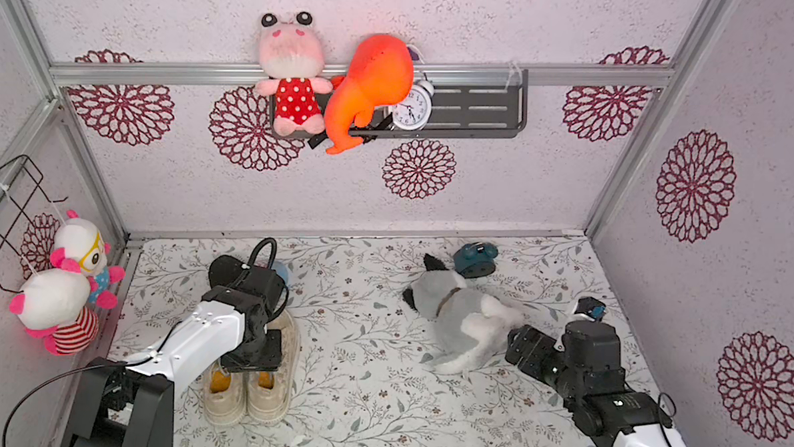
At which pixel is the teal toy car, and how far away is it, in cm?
(472, 259), 110.4 cm
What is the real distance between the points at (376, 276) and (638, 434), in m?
0.677
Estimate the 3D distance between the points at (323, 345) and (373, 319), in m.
0.128
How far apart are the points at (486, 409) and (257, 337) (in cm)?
48.9
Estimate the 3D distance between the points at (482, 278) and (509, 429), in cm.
36.3
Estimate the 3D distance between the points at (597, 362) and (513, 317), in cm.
34.0
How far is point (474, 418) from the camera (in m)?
0.934
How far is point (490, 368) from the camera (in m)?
1.005
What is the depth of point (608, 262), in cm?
123.3
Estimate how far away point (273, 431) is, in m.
0.922
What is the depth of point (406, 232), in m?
1.274
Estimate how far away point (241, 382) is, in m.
0.932
